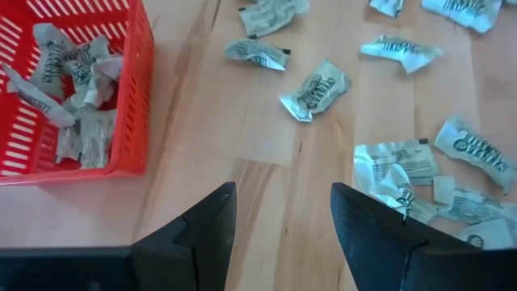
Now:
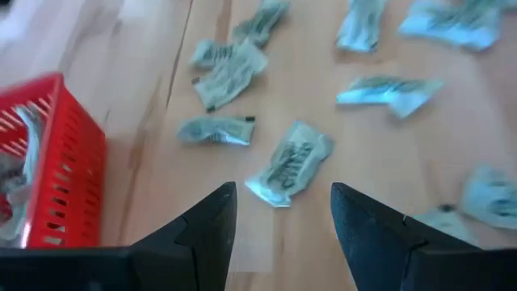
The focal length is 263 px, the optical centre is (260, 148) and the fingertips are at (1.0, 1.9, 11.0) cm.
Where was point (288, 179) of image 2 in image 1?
[312, 103]
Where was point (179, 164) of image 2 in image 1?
[222, 76]
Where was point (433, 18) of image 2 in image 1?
out of view
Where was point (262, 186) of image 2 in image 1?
[292, 102]
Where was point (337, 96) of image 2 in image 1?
[360, 47]
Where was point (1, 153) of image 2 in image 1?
[65, 35]
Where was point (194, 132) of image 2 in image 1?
[240, 51]
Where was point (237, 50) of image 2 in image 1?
out of view
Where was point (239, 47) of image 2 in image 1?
out of view
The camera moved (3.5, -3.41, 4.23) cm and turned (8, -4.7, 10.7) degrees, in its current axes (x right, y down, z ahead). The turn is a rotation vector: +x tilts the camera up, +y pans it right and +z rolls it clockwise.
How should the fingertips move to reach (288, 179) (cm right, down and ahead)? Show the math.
In image 1: (312, 103)
Lens distortion: small
Corrected for the turn = (312, 103) rotated by (-8, 4.7, -10.7) degrees = (328, 129)
Disparity in y = 129 - 179 = -50 px
Pixels from centre = 129 - 148 = -19 px
Depth = (focal length × move down - pixels from centre × move ahead) / disparity = (263 × (-3.41) - (-19) × 4.23) / (-50) = (-896.83 - (-80.37)) / (-50) = -816.46 / (-50) = 16.3 cm
Right of the camera = (x - centre x) × depth / focal length = (288 - 260) × 16.3 / 263 = 1.7 cm
Down from the camera = (y - centre y) × depth / focal length = (179 - 148) × 16.3 / 263 = 1.9 cm
From the fingertips = (right, down, depth) - fingertips = (1.7, 1.9, 16.3) - (1.0, 1.9, 11.0) = (0.7, 0.0, 5.3) cm
Is that point where the fingertips would close? no
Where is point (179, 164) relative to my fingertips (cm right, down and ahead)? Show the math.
In image 1: (222, 76)
Lens distortion: small
Corrected for the turn = (222, 76) rotated by (-8, 4.7, -10.7) degrees = (236, 121)
Disparity in x = 236 - 179 = 57 px
Pixels from centre = 236 - 260 = -24 px
Depth = (focal length × move right - pixels from centre × move ahead) / disparity = (263 × 3.5 - (-24) × 4.23) / 57 = (920.5 - (-101.52)) / 57 = 1022.02 / 57 = 17.9 cm
Right of the camera = (x - centre x) × depth / focal length = (179 - 260) × 17.9 / 263 = -5.5 cm
Down from the camera = (y - centre y) × depth / focal length = (164 - 148) × 17.9 / 263 = 1.1 cm
From the fingertips = (right, down, depth) - fingertips = (-5.5, 1.1, 17.9) - (1.0, 1.9, 11.0) = (-6.5, -0.8, 6.9) cm
Is that point where the fingertips would close? no
